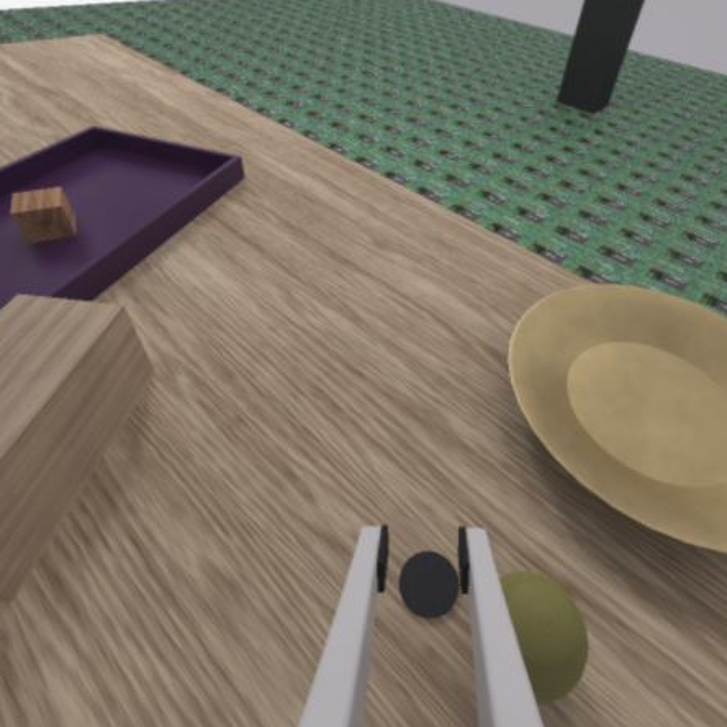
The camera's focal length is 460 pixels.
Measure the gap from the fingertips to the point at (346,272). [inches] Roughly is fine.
9 inches
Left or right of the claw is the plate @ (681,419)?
right
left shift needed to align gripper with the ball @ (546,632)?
nope
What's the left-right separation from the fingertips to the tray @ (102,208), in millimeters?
260 millimeters to the left
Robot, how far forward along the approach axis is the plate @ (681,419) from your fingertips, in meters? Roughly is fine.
0.12 meters
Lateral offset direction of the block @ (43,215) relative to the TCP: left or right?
left
